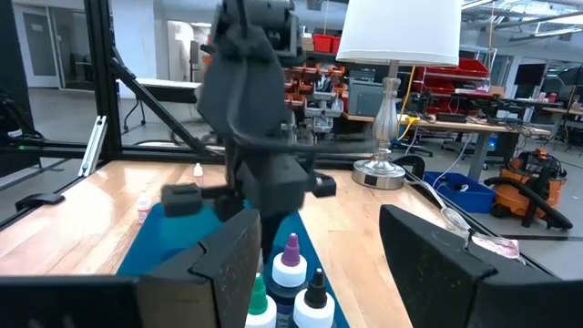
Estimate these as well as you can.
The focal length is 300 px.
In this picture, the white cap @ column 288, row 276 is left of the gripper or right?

left

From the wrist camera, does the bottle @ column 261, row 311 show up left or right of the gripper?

left

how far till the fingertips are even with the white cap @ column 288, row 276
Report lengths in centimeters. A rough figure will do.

9 centimeters

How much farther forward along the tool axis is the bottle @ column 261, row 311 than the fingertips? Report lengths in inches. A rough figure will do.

2 inches

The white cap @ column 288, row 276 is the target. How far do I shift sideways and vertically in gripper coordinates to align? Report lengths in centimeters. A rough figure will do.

left by 1 centimeter, then down by 11 centimeters

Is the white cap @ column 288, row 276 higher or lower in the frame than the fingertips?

lower

